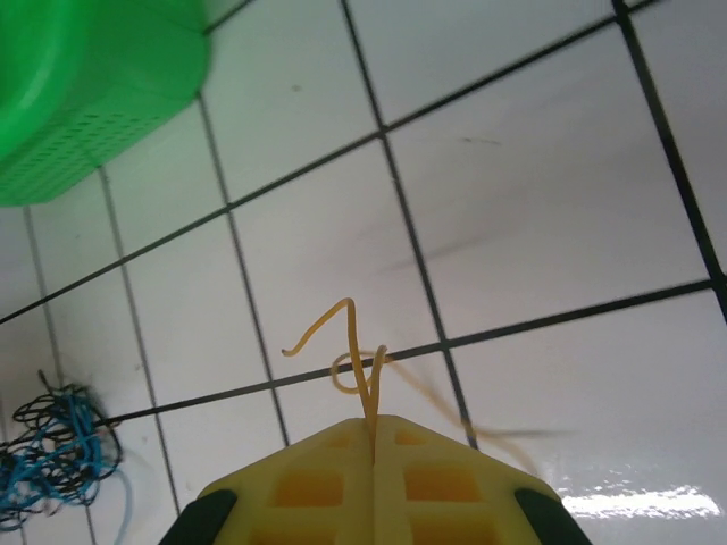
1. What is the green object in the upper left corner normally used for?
It is normally used for holding or carrying things.
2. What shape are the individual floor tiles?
The tiles are four-sided and look square or rectangular.
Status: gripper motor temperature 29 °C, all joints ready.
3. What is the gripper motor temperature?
29 °C
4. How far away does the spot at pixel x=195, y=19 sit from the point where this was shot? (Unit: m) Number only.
0.238
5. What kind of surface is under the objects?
A white tiled floor
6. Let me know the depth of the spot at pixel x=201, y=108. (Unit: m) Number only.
0.256
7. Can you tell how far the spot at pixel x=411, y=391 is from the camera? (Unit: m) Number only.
0.203
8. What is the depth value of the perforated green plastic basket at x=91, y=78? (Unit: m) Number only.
0.188
